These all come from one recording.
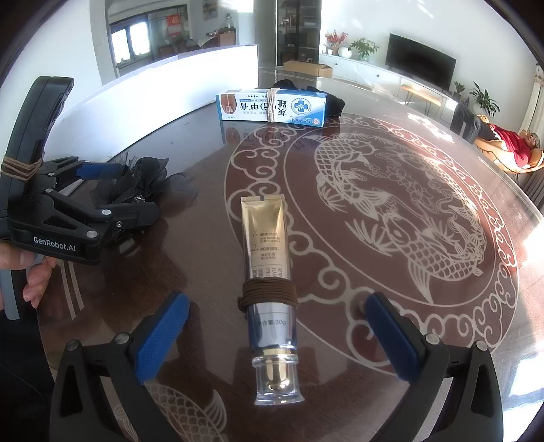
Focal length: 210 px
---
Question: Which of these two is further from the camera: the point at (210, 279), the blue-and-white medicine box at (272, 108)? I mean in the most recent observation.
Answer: The blue-and-white medicine box at (272, 108).

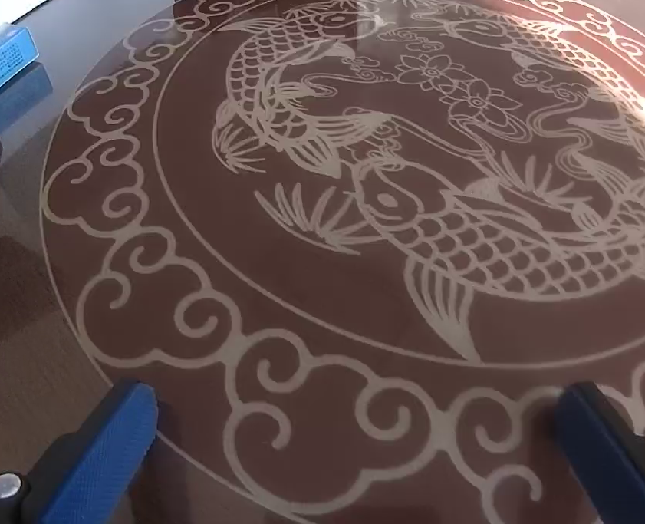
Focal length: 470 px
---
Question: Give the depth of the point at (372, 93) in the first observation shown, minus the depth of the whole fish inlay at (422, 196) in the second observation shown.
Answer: 22.8 centimeters.

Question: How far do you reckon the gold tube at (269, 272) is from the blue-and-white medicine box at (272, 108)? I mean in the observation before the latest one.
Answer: 20.6 centimeters.

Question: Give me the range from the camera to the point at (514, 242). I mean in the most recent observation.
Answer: 13.6 centimeters.

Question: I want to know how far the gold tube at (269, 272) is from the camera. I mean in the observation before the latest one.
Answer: 10.1 centimeters.

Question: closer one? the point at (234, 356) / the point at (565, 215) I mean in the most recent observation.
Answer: The point at (234, 356).

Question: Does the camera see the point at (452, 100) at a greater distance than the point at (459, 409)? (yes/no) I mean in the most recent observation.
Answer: Yes.

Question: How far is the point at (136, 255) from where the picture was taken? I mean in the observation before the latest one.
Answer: 12.7 centimeters.

